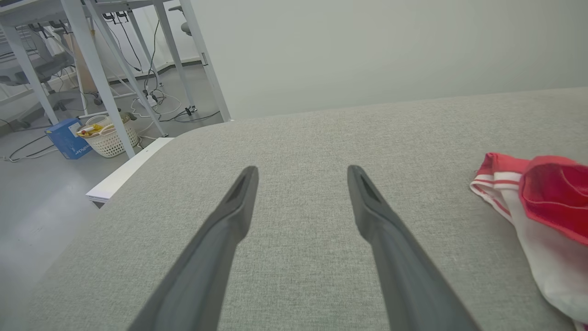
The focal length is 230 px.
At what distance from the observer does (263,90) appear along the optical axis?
2.215 ft

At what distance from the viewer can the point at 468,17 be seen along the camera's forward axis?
19.60 inches

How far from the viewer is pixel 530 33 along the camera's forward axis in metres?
0.497

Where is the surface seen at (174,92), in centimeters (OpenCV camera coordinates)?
(-110.0, -59.0, 204.2)

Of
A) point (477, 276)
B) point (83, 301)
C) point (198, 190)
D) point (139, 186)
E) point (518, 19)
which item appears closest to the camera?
point (477, 276)

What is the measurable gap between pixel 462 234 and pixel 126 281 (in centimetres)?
30.8

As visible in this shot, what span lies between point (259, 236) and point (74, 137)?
168.8 cm

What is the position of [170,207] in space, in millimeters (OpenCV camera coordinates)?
(-154, 63, 275)

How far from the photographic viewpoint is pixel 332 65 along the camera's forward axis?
604 mm

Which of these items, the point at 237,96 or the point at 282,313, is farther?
the point at 237,96

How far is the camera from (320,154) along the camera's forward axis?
30.2cm

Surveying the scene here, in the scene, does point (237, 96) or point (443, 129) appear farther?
point (237, 96)

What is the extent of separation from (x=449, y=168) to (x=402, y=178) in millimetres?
54

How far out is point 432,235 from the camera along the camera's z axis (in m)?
0.189

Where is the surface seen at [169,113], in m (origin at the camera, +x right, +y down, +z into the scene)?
(-0.929, -0.321, 1.656)

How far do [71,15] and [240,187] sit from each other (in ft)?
3.665

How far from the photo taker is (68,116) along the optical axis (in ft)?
6.627

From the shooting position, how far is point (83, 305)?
193mm

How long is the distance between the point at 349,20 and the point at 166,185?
532 millimetres

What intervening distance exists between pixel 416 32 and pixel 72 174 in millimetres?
1765

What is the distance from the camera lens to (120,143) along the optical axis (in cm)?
123.7

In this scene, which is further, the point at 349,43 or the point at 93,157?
the point at 93,157

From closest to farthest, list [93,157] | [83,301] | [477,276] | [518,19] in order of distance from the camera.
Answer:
[477,276] < [83,301] < [518,19] < [93,157]
